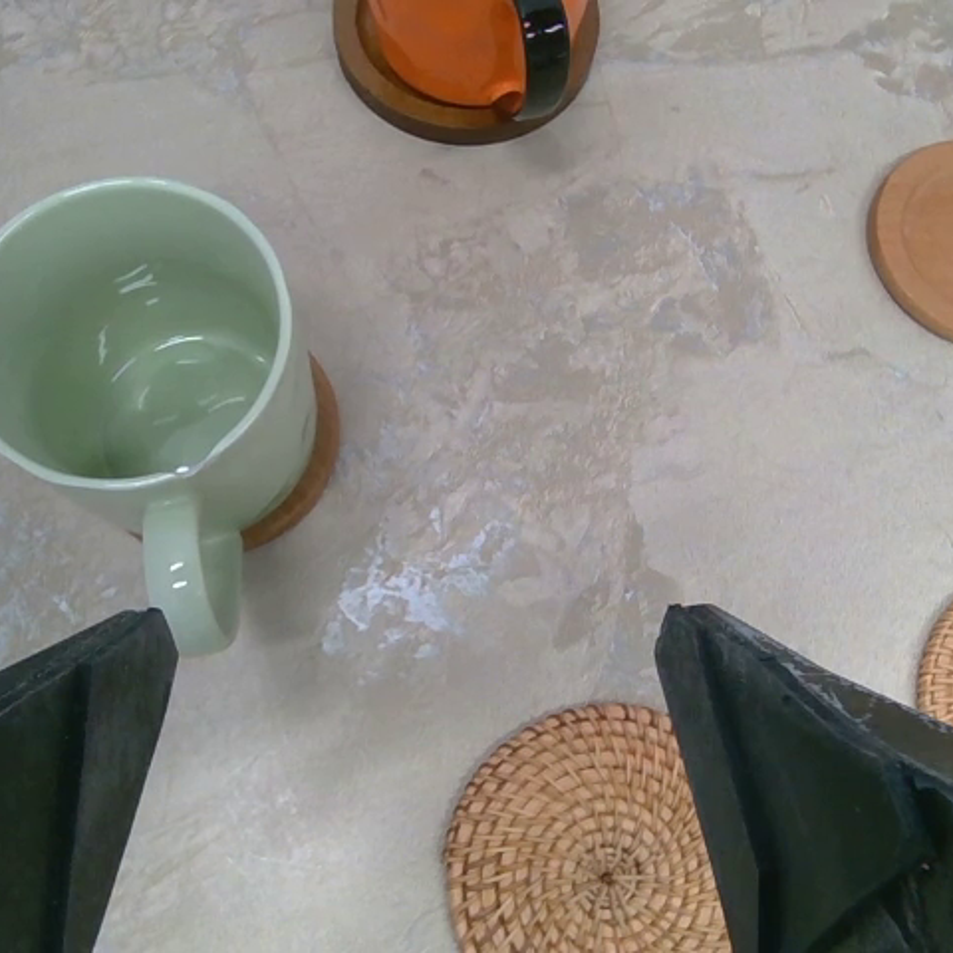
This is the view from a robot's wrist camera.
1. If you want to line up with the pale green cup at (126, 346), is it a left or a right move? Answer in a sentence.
To center on the pale green cup at (126, 346), the arm must translate left.
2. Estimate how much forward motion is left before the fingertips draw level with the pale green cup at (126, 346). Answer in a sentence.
Depth-wise, along the approach, the pale green cup at (126, 346) lies in front of the fingers by 6.0in.
